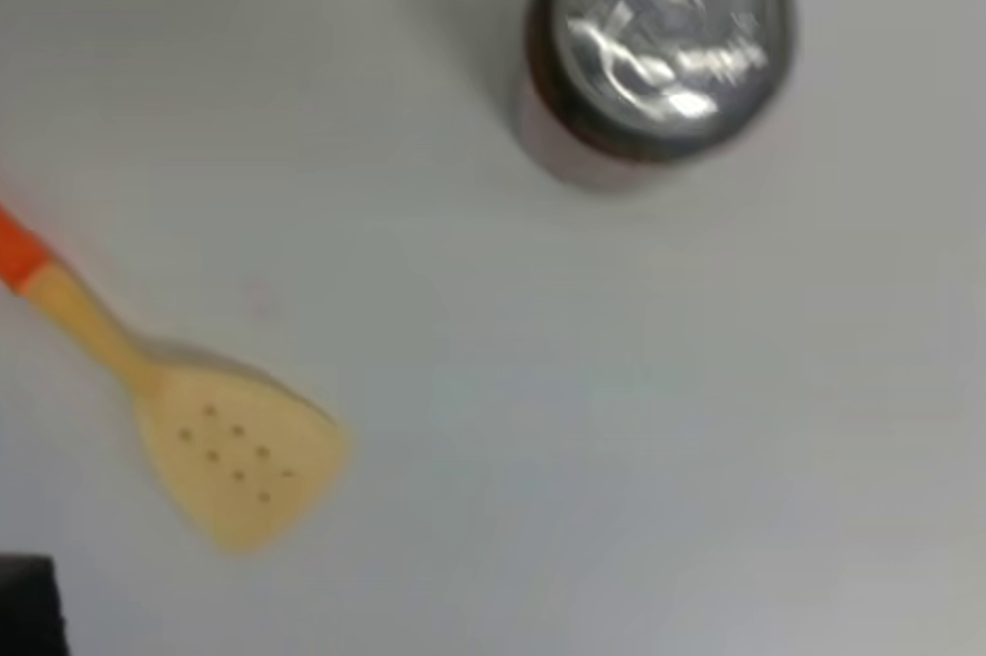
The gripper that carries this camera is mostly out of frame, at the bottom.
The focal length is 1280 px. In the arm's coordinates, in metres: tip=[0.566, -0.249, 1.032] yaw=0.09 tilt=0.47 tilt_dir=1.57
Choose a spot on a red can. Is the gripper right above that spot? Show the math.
Red can: pixel (657, 36)
Going straight down, the gripper lands at: (505, 494)
Error right in the picture ≈ 0.029 m
Error up in the picture ≈ 0.108 m
Picture right, in the arm's axes = (cos(yaw), sin(yaw)) = (cos(0.09), sin(0.09)) = (0.996, 0.090)
Picture up, in the arm's axes = (-sin(yaw), cos(yaw)) = (-0.090, 0.996)
Move = error right × picture right + error up × picture up = 0.029 × (0.996, 0.090) + 0.108 × (-0.090, 0.996) = (0.019, 0.110) m
Goal = tip + move = (0.566, -0.249) + (0.019, 0.110) = (0.585, -0.139) m
Distance to move = √(0.019² + 0.110²) = 0.112 m
Lined up (within 0.02 m)? 0.112 ≥ 0.02, so no
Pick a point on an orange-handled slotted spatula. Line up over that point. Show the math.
Orange-handled slotted spatula: pixel (148, 376)
Going straight down, the gripper lands at: (505, 494)
Error right in the picture ≈ -0.105 m
Error up in the picture ≈ 0.036 m
Picture right, in the arm's axes = (cos(yaw), sin(yaw)) = (cos(0.09), sin(0.09)) = (0.996, 0.090)
Picture up, in the arm's axes = (-sin(yaw), cos(yaw)) = (-0.090, 0.996)
Move = error right × picture right + error up × picture up = -0.105 × (0.996, 0.090) + 0.036 × (-0.090, 0.996) = (-0.108, 0.026) m
Goal = tip + move = (0.566, -0.249) + (-0.108, 0.026) = (0.458, -0.223) m
Distance to move = √((-0.108)² + 0.026²) = 0.111 m
Already lined up (within 0.02 m)? 0.111 ≥ 0.02, so no
